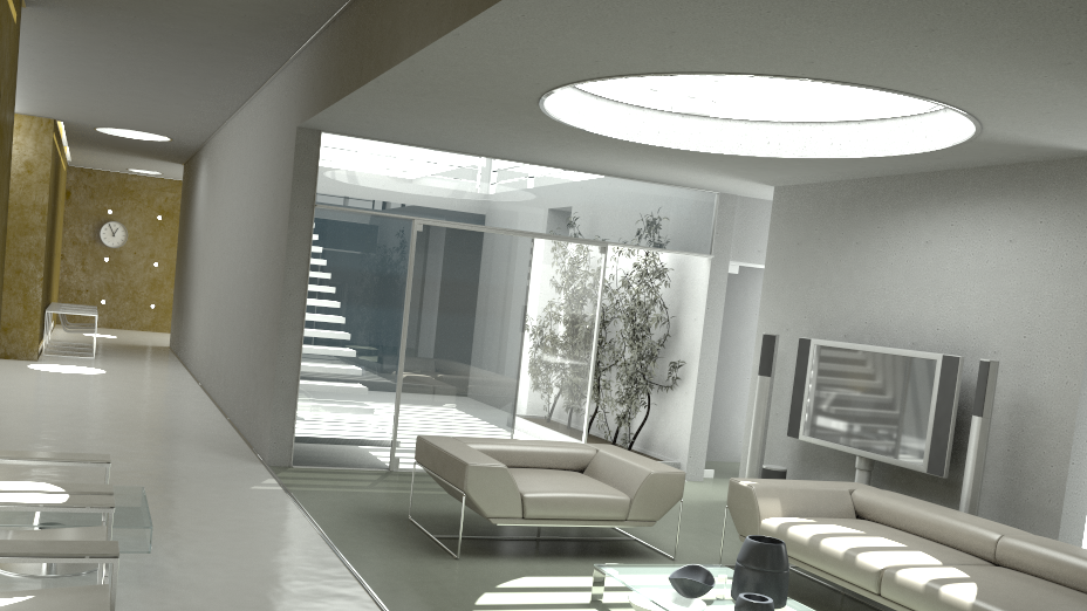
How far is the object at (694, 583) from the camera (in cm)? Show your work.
Edge pixels: (668, 579), (714, 579)
Physical size: about 22.5 cm
Size in pixels = 714 - 668 = 46 px
Focal length: about 1040 px
Distance from the camera = focal length * physical size / size in pixels = 1040 * 22.5 / 46 = 508.7 cm
